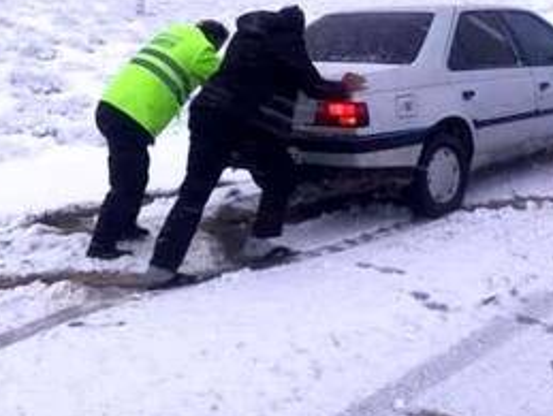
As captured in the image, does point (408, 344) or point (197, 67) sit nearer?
point (408, 344)

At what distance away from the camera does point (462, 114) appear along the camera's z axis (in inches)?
245

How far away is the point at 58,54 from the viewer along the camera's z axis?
16.4 meters

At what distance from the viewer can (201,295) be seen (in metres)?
4.94

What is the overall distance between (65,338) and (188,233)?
103 cm

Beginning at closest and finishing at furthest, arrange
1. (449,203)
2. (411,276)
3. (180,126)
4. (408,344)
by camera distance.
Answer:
(408,344) → (411,276) → (449,203) → (180,126)

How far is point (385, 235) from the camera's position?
232 inches

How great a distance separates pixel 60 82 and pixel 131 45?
16.2 feet

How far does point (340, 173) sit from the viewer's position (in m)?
5.71

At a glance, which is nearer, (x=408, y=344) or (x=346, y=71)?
(x=408, y=344)

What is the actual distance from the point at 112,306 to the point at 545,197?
3.46 metres

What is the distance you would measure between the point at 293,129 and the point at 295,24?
3.04 feet

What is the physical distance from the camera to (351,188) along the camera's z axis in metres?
5.87

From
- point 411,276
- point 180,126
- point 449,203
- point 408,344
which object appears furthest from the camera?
point 180,126

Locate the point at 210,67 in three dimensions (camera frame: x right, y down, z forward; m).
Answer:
(-0.40, -0.85, 5.35)

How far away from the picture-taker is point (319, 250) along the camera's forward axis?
5.64 m

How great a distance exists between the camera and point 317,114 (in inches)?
225

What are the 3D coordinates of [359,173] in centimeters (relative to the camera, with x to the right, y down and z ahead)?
(54, -22, 569)

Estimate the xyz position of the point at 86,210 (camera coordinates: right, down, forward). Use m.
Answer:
(-1.41, 0.00, 6.86)

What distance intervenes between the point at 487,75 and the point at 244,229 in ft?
6.96

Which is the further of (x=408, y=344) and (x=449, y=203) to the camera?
(x=449, y=203)

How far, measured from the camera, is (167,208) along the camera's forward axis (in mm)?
6814

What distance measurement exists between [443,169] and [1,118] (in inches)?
274
